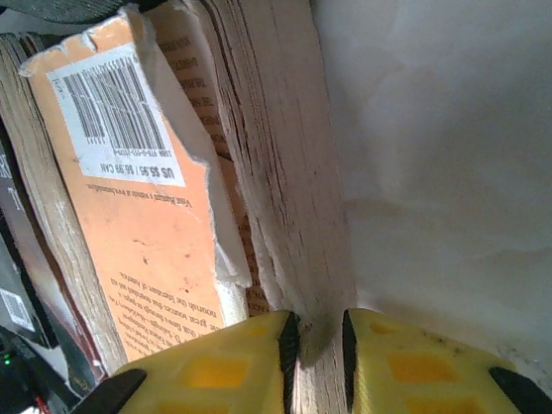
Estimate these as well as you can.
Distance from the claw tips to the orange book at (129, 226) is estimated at 6 cm.
